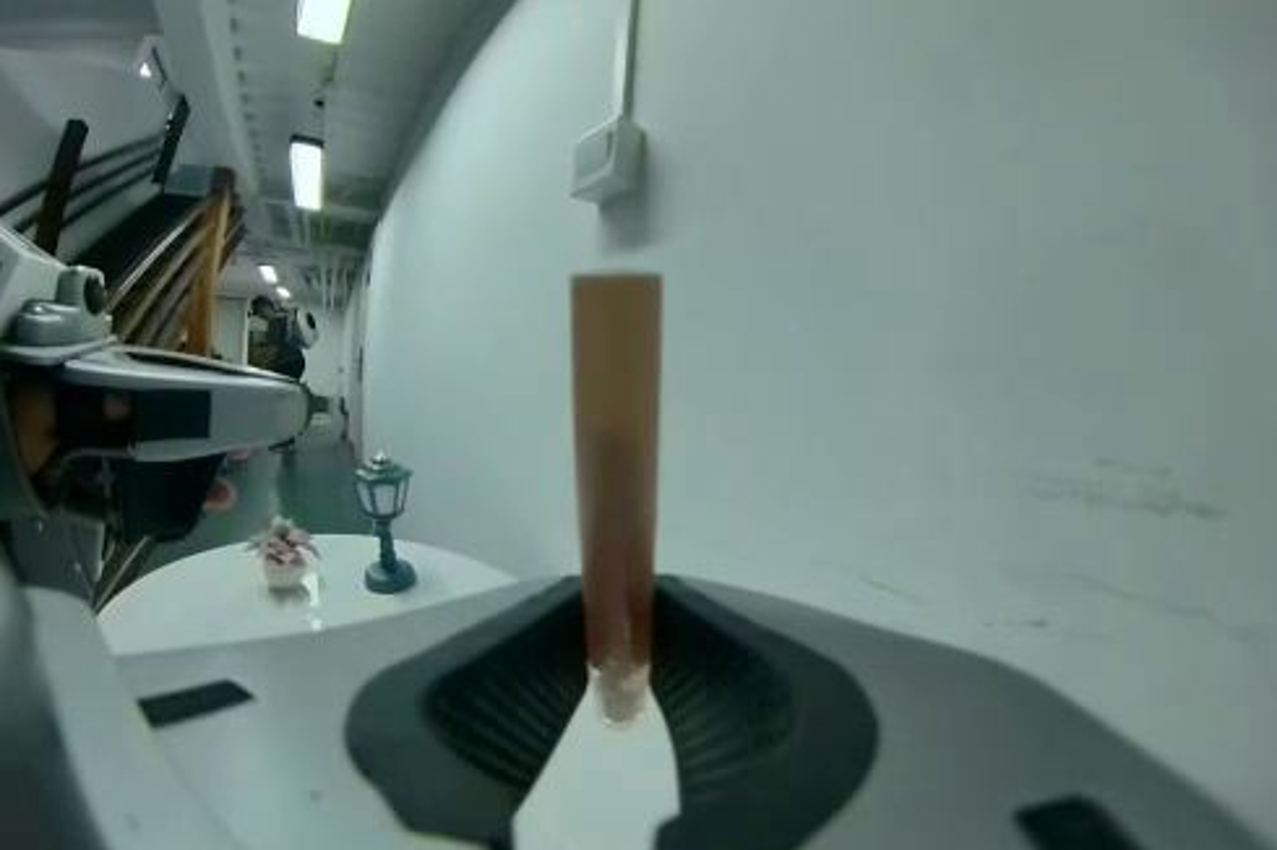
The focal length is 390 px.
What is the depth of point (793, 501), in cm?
30.0
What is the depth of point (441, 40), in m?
1.437
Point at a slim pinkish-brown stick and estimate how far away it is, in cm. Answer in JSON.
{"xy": [618, 491], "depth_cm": 7.7}
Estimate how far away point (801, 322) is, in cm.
30.3
